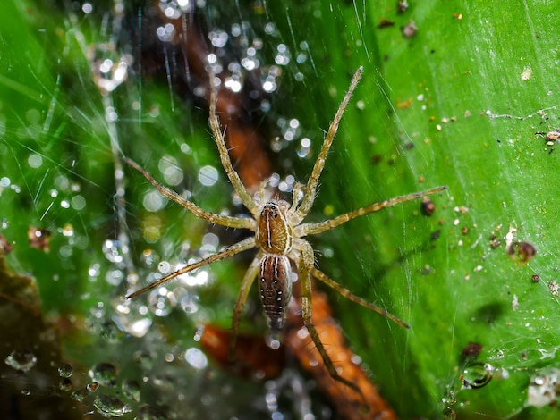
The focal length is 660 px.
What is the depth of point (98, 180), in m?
0.056
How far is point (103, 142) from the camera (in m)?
0.056
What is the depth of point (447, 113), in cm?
4.2
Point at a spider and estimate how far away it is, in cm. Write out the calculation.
Pixel: (278, 239)
Edge pixels: (211, 75), (359, 391)
Size in pixels = √((359 − 211)² + (391 − 75)²) = 349 px
Real size ≈ 2.8 cm
Distance from the camera = focal length × real size ÷ size in pixels = 660 × 2.8 ÷ 349 = 5.3 cm
